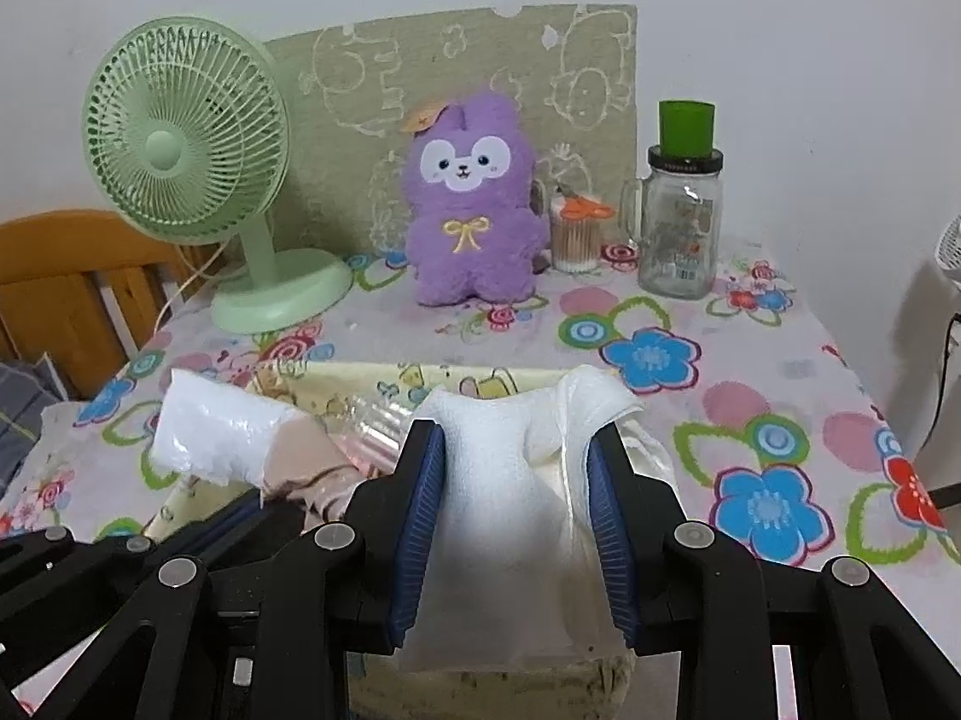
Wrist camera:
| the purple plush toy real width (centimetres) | 12.0 |
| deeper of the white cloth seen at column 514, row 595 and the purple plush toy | purple plush toy |
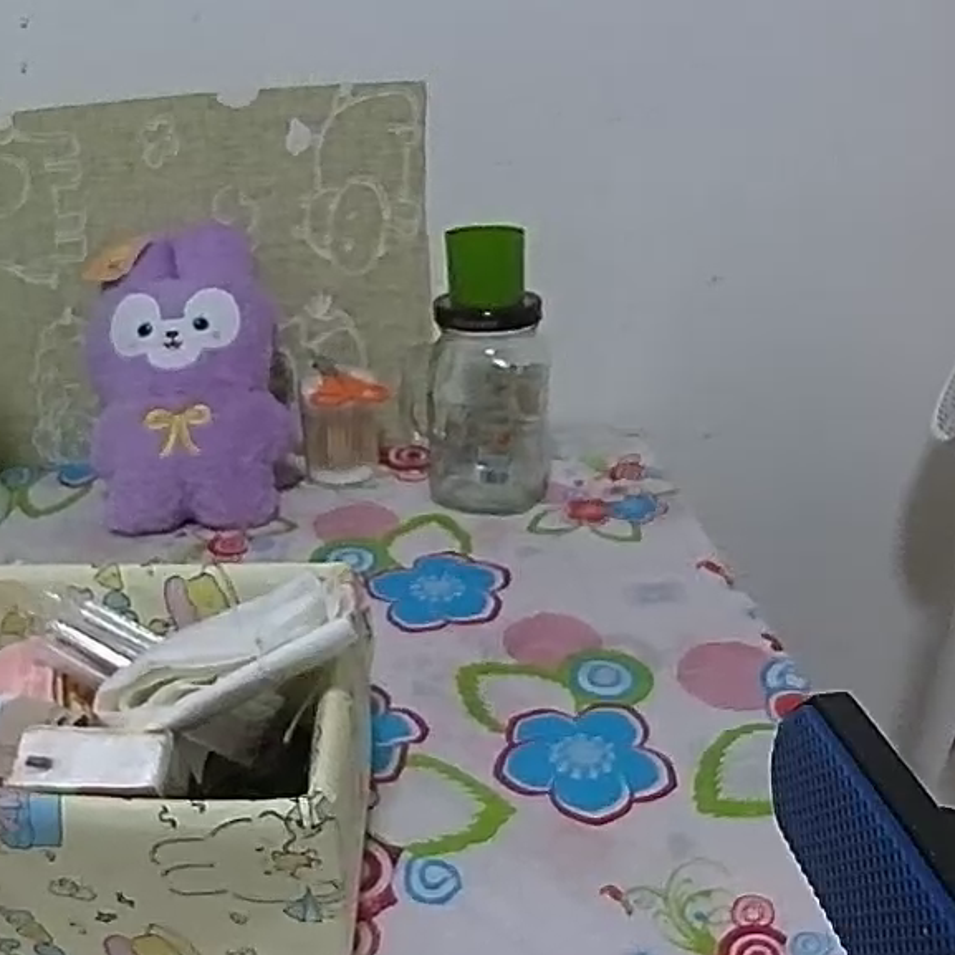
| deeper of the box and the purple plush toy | purple plush toy |
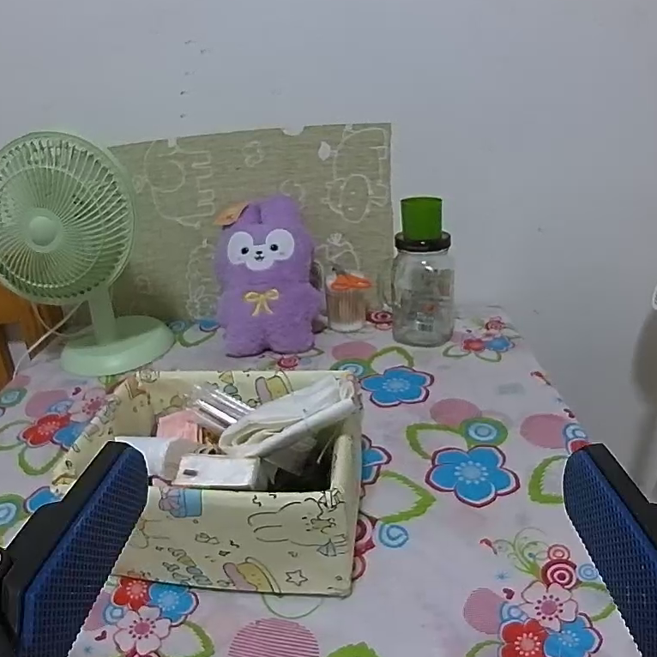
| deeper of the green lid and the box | green lid |
